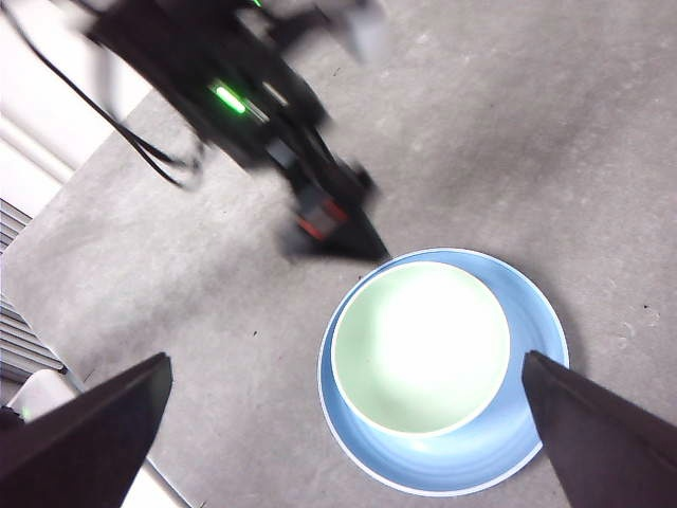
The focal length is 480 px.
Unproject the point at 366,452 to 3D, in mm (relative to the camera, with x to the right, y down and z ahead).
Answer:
(15, 155, 371)

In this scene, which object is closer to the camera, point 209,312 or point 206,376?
point 206,376

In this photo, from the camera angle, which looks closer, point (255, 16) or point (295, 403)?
point (255, 16)

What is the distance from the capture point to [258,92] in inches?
10.00

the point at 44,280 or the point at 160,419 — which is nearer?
the point at 160,419

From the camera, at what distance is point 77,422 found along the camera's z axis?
8.7cm

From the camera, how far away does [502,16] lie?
0.586 metres

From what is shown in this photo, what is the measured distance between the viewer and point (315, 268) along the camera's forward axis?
1.633 ft

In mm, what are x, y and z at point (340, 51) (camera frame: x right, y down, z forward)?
(-10, -282, 671)

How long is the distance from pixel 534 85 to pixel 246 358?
0.416 metres

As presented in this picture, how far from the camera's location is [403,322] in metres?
0.425

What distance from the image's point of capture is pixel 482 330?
1.317ft

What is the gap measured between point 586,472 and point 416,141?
18.62 inches

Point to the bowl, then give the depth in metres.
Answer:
[420, 347], 0.408 metres

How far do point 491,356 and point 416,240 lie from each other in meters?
0.135

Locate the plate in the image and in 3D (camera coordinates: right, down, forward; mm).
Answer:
(485,432), at (104, 135, 360)

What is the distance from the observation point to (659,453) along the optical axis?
7.5 cm

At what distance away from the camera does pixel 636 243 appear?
1.289 feet

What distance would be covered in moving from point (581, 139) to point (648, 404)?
0.250 m
